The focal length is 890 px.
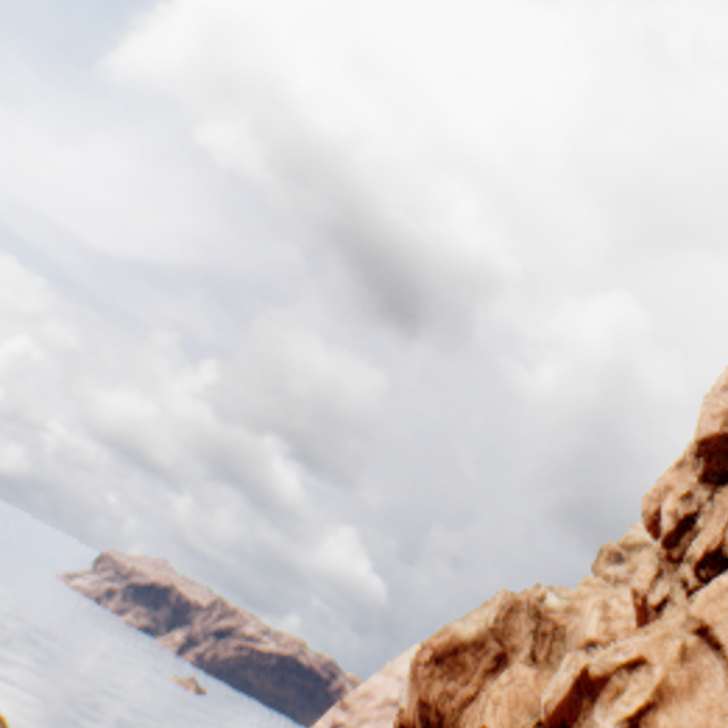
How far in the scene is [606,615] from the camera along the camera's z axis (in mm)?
34223

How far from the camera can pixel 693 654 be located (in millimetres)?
21236

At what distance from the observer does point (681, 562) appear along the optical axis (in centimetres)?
2665

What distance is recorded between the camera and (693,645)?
70.2ft

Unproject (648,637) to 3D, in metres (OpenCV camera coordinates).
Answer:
(6.84, 6.12, 21.75)

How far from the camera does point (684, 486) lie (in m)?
27.1

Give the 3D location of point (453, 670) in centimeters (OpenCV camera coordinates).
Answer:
(422, 1214, 4032)

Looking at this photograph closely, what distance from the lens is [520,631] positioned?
37.8 meters

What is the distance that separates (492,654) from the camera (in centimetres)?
3916

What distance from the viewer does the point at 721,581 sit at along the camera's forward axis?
873 inches

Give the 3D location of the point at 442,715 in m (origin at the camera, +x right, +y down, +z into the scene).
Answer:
(3.68, 13.54, 39.58)

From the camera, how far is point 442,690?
132ft

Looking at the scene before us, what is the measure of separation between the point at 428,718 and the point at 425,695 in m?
0.87
